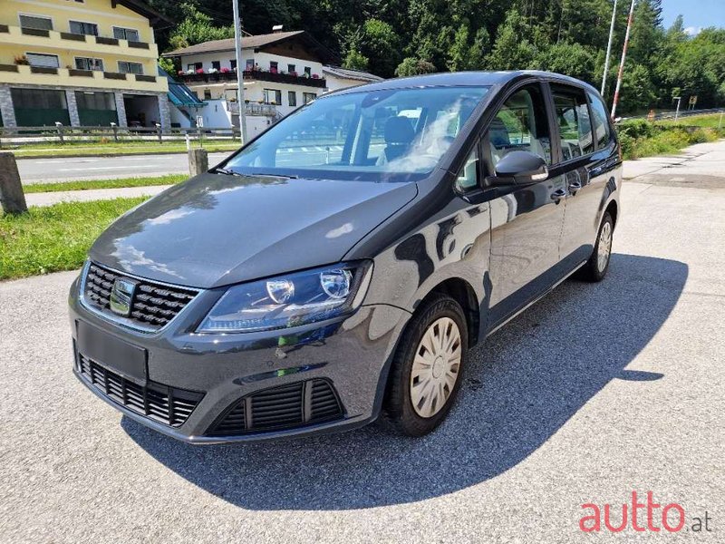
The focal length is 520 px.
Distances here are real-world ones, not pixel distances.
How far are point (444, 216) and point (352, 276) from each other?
2.09 ft

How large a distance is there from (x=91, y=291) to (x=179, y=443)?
2.75 ft

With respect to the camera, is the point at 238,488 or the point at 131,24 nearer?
the point at 238,488

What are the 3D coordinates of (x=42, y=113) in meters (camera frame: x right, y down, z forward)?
(-22.41, -11.06, 36.47)

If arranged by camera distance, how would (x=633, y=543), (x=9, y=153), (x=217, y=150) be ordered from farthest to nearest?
1. (x=217, y=150)
2. (x=9, y=153)
3. (x=633, y=543)

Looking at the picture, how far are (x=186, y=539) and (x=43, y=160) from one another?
67.3 ft

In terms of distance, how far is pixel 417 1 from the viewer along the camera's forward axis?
79.2 metres

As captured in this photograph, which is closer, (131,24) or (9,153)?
(9,153)

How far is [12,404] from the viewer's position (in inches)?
113

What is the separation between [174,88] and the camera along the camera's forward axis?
4734 centimetres

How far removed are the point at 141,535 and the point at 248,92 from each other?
2064 inches

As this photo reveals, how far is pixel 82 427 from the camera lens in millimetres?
2664

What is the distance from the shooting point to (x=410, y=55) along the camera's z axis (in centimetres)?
7588

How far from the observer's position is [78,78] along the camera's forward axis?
36938 millimetres

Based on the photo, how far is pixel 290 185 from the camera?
2723 millimetres

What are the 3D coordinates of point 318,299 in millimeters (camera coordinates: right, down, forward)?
(-167, 105, 1979)

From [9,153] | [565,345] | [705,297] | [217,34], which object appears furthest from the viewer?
[217,34]

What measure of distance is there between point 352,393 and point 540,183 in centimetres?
192

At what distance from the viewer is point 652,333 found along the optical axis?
3846mm

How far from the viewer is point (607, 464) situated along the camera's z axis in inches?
92.8

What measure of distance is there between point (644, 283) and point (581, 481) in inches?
134

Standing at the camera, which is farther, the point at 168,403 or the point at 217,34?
the point at 217,34

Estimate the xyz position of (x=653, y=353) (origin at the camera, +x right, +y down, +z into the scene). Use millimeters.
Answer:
(1959, 545, 3506)
